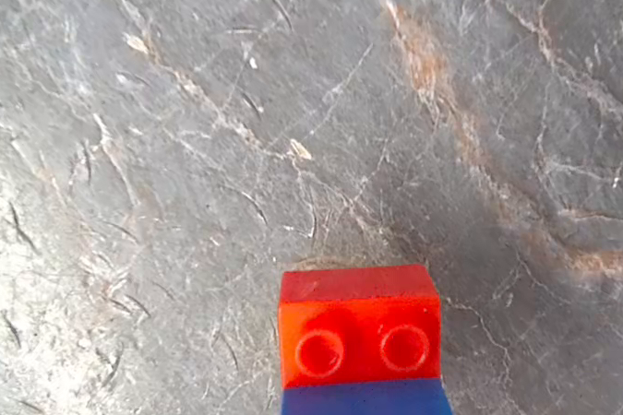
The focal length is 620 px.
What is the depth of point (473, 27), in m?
0.162
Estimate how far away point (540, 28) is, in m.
0.164
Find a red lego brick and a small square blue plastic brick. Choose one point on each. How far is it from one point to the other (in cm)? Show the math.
Red lego brick: pixel (360, 320), depth ~ 12.1 cm
Small square blue plastic brick: pixel (384, 409), depth ~ 11.2 cm
Gap in the image plane ~ 1.5 cm
Depth gap = 12.1 - 11.2 = 0.9 cm
Total distance = sqrt(gap in the image plane**2 + depth gap**2) = sqrt(1.5**2 + 0.9**2) = 1.7 cm
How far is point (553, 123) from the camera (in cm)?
17.1
